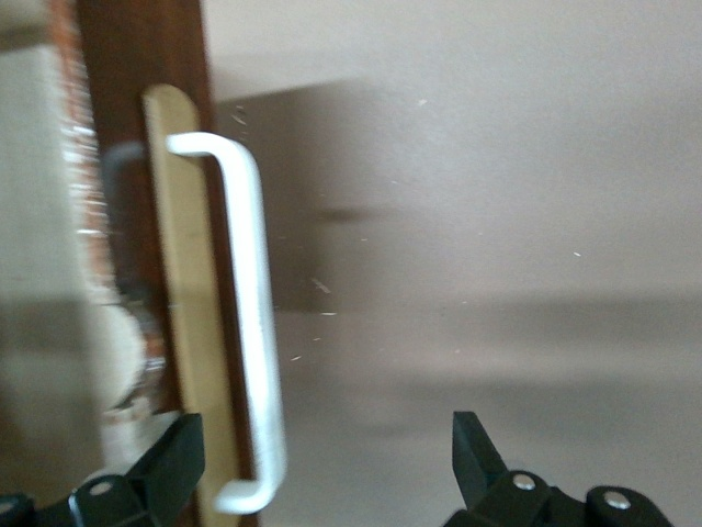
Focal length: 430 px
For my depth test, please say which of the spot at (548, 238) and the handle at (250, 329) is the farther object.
The spot at (548, 238)

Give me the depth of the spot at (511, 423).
30.5 cm

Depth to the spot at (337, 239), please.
31.9 cm

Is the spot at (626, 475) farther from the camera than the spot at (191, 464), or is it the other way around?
The spot at (626, 475)

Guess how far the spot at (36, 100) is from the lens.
19.6 cm

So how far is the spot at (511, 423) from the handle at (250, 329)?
21.9 cm

